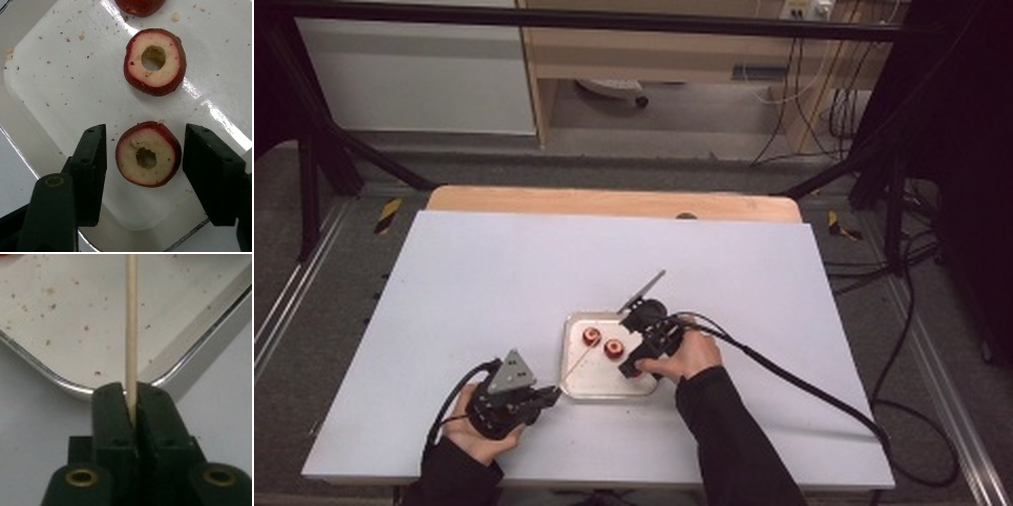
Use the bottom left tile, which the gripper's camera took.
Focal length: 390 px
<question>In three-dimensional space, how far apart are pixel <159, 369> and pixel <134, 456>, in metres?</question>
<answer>0.078 metres</answer>
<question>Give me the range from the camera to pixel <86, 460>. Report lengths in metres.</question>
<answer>0.080 metres</answer>
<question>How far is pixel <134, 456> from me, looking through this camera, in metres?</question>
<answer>0.075 metres</answer>
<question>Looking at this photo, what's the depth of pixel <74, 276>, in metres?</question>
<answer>0.169 metres</answer>
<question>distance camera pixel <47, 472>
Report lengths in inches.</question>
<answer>4.9 inches</answer>
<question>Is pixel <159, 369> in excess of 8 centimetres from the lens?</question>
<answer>yes</answer>
